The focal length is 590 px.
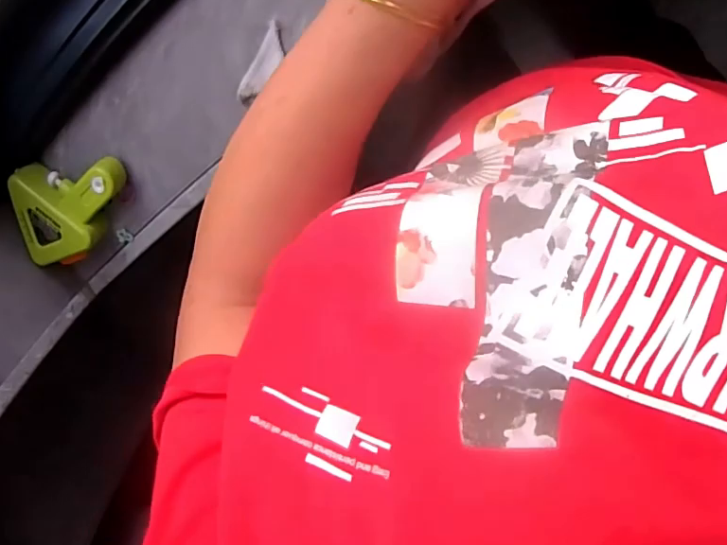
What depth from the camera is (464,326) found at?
19.5cm

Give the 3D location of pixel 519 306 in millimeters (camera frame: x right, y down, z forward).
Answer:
(51, 12, 190)

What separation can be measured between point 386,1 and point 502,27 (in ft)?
3.20

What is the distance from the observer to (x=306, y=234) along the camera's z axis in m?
0.24

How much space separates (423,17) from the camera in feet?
0.91

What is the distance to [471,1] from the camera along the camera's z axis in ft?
1.08

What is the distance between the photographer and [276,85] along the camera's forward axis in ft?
0.98

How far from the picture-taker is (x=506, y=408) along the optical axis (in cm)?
15.8

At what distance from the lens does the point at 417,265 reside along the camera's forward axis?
0.20 metres

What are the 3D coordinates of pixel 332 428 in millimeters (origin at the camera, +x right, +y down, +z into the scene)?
(-12, 51, 190)

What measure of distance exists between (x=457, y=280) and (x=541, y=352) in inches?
1.51

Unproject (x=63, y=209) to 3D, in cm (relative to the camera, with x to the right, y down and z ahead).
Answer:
(-25.4, -4.0, 44.2)

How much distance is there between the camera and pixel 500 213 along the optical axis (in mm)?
196

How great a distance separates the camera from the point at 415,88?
1.27 metres
